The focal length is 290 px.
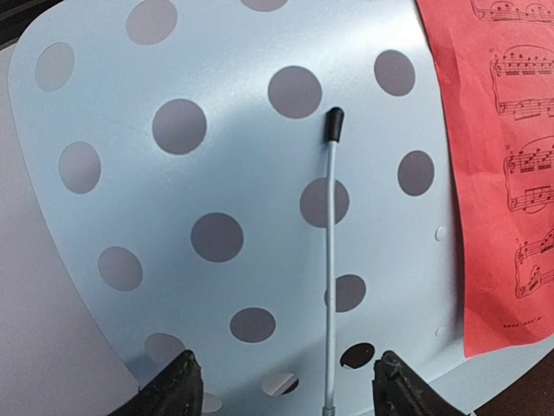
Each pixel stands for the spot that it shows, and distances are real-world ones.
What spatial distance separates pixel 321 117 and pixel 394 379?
95 millimetres

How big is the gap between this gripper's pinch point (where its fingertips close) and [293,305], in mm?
35

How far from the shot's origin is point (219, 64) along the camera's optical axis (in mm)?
95

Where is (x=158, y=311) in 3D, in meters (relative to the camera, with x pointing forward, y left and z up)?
(0.115, 0.055, -0.041)

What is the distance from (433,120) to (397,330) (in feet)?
0.35

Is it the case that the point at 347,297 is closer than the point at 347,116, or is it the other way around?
the point at 347,116

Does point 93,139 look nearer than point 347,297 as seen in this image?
Yes

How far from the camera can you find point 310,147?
109 mm

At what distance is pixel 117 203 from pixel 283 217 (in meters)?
0.07

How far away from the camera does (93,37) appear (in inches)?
3.25

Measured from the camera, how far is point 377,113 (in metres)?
0.11

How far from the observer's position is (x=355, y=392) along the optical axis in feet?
0.49

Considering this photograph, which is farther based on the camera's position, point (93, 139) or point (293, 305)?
point (293, 305)

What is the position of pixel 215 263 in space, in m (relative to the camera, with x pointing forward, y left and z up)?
(0.114, 0.028, -0.019)

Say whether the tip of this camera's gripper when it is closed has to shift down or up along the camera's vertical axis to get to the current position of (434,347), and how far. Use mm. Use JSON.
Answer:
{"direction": "down", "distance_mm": 28}

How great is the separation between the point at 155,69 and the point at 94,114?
2.9cm

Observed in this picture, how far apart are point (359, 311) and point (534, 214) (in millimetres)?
109

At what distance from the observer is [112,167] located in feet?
0.32

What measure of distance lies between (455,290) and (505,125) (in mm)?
93

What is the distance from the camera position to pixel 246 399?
0.450 ft

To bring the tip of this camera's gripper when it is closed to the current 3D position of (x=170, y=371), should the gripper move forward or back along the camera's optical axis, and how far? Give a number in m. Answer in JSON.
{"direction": "back", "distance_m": 0.018}

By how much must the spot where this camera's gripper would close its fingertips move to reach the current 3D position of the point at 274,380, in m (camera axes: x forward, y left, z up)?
(0.043, 0.006, -0.032)

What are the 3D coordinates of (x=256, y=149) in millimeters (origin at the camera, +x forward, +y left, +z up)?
(106, 10, 25)

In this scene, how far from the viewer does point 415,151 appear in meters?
0.12

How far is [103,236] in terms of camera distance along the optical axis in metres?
0.10
